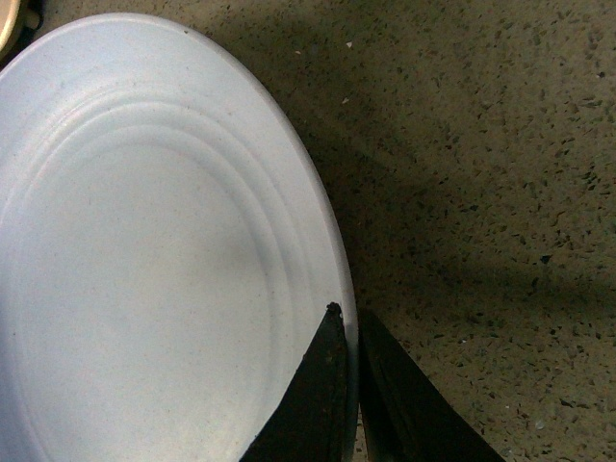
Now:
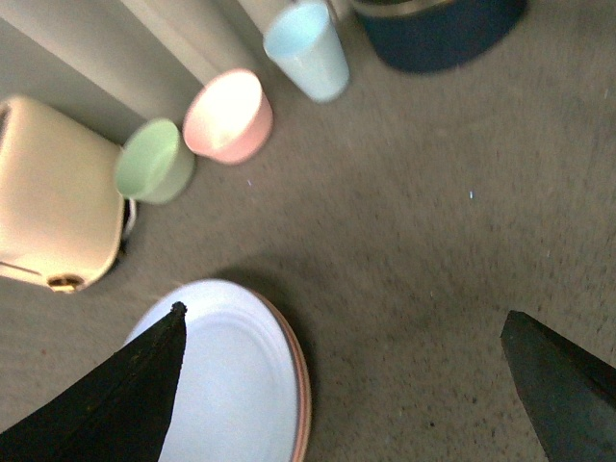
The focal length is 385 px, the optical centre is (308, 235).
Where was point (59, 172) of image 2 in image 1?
out of view
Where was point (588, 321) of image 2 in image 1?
out of view
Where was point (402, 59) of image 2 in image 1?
out of view
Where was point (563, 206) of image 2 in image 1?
out of view
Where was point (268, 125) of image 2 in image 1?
out of view
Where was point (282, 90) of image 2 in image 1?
out of view
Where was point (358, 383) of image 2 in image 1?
[459, 324]
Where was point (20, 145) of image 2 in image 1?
out of view
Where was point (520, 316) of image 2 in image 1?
on the gripper
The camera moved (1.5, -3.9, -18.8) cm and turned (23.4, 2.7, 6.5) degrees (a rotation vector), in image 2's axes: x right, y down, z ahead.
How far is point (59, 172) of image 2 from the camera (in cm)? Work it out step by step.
Same point in image 1: out of view, so can't triangulate
Depth by eye ≈ 46.5 cm
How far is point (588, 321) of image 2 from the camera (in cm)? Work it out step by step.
Same point in image 1: out of view, so can't triangulate
Depth by eye ≈ 25.1 cm
